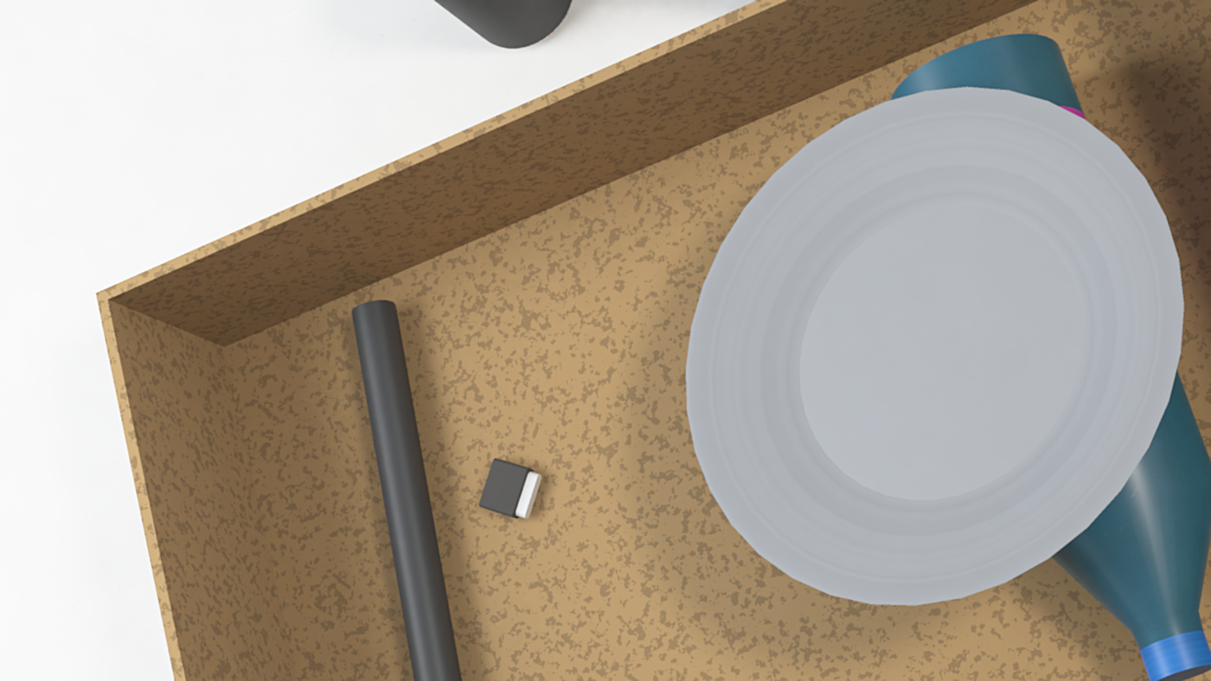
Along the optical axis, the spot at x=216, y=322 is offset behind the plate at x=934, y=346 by 0.8 feet.
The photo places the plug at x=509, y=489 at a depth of 4.2 feet.
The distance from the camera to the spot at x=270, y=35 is 4.7 feet.
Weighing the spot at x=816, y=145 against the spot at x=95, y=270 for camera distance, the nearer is the spot at x=816, y=145.
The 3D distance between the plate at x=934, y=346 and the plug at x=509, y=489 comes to 0.9 feet.
